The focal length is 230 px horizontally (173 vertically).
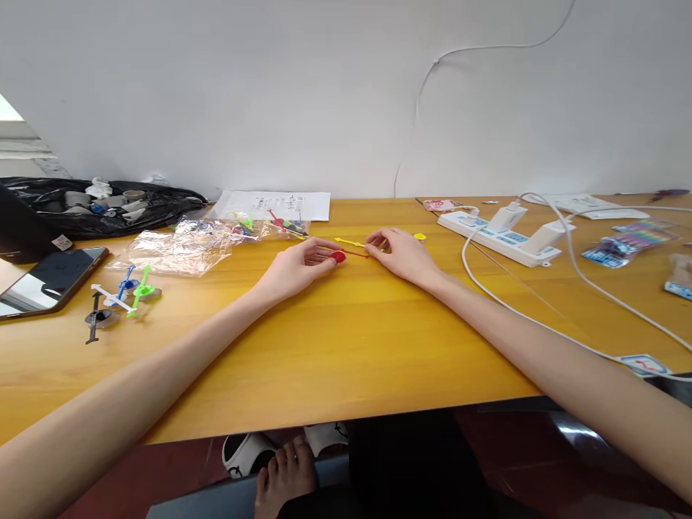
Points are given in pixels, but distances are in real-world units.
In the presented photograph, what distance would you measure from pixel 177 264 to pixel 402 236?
359mm

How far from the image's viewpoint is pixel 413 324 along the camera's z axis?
28.3 cm

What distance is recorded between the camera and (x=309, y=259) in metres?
0.362

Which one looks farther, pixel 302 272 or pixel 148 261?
pixel 148 261

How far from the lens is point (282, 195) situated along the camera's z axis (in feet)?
1.836

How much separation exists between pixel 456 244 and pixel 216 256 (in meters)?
0.429

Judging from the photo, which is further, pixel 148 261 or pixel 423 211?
pixel 423 211

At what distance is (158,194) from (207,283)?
0.345 metres

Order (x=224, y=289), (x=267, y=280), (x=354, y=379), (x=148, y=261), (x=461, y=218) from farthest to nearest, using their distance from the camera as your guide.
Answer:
(x=461, y=218) > (x=148, y=261) > (x=224, y=289) > (x=267, y=280) > (x=354, y=379)

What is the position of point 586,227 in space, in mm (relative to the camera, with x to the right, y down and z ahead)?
(561, -100, 565)

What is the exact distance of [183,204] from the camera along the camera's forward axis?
456mm

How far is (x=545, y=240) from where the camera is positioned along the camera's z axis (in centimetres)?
37.0

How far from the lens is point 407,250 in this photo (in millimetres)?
338

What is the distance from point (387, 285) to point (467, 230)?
258 millimetres

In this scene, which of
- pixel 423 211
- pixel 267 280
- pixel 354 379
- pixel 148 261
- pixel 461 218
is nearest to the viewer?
pixel 354 379

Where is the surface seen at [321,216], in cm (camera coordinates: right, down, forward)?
(-5.7, -13.0, 50.8)

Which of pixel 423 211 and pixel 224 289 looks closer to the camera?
pixel 224 289

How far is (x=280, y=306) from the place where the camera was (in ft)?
0.951

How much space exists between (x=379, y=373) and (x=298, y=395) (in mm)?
79

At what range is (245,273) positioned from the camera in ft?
1.151

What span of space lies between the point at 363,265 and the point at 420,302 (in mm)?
116

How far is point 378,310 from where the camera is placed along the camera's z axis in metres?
0.298

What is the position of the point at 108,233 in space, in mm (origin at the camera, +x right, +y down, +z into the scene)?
(-446, -66, 401)
